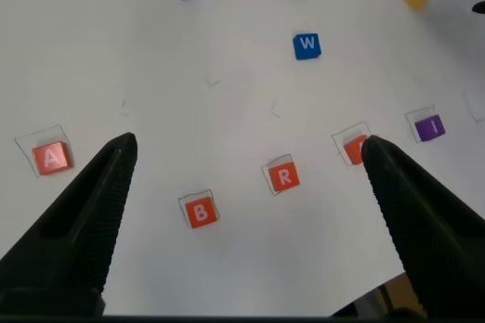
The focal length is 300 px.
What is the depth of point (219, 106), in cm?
37.3
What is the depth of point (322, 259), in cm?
37.8
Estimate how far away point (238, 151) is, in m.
0.371
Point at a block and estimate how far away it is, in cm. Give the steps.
Location: (50, 154)
Edges: (36, 162), (67, 153)
Apparent size = sqrt((67 - 36)^2 + (162 - 153)^2) = 32 px
True size ≈ 3.2 cm
Depth = focal length * true size / apparent size = 300 * 3.2 / 32 = 30.0 cm
